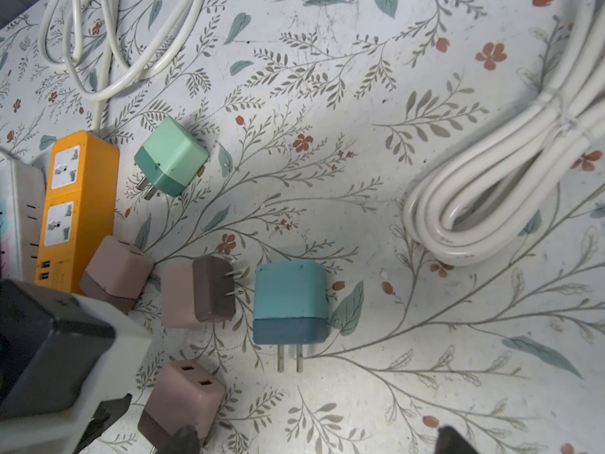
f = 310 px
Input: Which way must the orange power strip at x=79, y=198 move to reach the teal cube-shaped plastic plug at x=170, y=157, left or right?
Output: right
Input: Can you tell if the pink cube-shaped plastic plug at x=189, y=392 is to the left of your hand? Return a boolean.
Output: True
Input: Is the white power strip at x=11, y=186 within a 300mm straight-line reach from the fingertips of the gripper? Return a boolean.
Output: False
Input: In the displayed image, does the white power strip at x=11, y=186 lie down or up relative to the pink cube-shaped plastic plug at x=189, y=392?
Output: up
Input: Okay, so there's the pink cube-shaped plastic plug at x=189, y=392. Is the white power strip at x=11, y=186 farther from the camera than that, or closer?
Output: farther
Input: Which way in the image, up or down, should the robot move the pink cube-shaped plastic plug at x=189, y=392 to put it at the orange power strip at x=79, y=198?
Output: up
